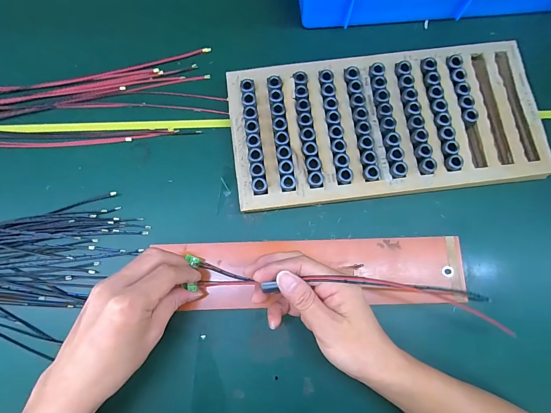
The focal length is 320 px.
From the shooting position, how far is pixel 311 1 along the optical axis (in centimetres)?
38.5

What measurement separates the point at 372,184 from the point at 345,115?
8.7cm

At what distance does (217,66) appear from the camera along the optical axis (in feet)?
1.357

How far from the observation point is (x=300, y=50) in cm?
42.0

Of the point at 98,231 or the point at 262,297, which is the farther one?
the point at 98,231

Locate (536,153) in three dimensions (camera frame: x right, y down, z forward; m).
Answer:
(0.296, -0.061, 0.355)

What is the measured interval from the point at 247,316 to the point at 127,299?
14.0cm

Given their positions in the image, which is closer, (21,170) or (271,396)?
(271,396)

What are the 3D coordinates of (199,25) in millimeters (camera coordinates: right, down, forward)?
(-100, -239, 426)

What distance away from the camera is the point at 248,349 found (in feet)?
1.112

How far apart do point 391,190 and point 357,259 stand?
0.086m

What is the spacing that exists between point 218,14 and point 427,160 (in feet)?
1.076

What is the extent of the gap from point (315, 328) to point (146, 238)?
21.6 centimetres

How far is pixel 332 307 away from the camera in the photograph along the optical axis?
0.913 feet

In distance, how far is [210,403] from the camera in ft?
1.070

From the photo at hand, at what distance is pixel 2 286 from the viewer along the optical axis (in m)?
0.351

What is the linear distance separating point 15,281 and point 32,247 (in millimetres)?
40

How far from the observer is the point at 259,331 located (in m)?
0.344

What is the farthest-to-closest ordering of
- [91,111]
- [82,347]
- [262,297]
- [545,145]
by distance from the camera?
[91,111] → [545,145] → [262,297] → [82,347]

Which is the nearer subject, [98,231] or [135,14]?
[98,231]

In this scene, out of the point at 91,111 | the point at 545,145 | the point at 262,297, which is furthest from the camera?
the point at 91,111

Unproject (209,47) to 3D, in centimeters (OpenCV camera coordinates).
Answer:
(-8.6, -20.8, 41.9)

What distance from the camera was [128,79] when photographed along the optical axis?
410 mm
